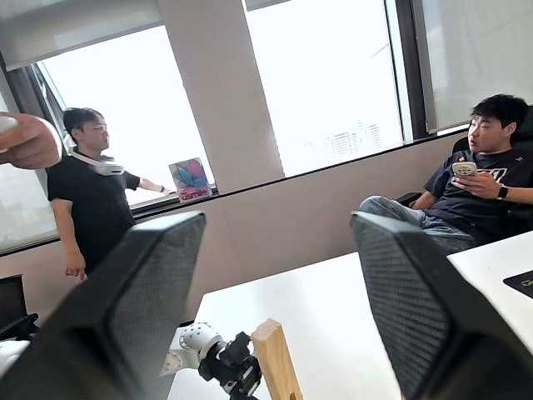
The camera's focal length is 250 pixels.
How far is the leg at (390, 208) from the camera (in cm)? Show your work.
True size ≈ 36.1 cm
Edges: (363, 201), (424, 217)
Size in the image = √((424 - 363)² + (217 - 201)²) = 63 px
Depth = focal length × true size / size in the image = 250 × 36.1 / 63 = 143.3 cm
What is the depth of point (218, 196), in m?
1.827
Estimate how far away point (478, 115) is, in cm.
121.2
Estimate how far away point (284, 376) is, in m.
0.304
